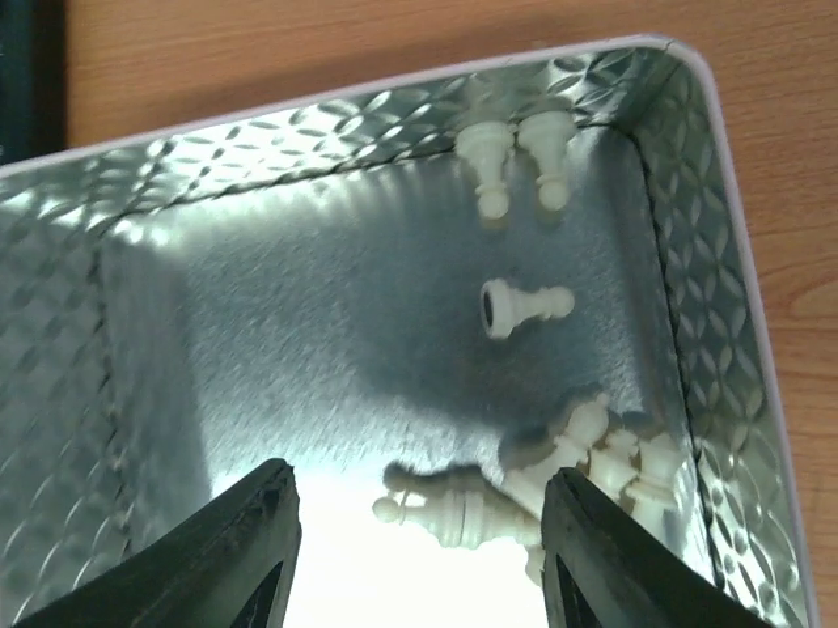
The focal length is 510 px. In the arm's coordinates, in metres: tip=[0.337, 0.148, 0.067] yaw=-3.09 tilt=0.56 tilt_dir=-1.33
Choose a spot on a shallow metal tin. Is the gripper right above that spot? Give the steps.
Shallow metal tin: at (242, 288)
Spot straight below the gripper: (448, 434)
Offset right in the picture ≈ -0.063 m
Offset up in the picture ≈ 0.044 m
Picture right, in the arm's axes = (cos(yaw), sin(yaw)) = (cos(-3.09), sin(-3.09)) = (-0.999, -0.052)
Picture up, in the arm's axes = (-sin(yaw), cos(yaw)) = (0.052, -0.999)
Move = offset right × picture right + offset up × picture up = -0.063 × (-0.999, -0.052) + 0.044 × (0.052, -0.999) = (0.065, -0.041) m
Goal = tip + move = (0.337, 0.148) + (0.065, -0.041) = (0.402, 0.107) m
Length of the move = √(0.065² + (-0.041)²) = 0.077 m
Lined up (within 0.02 m)? 0.077 ≥ 0.02, so no
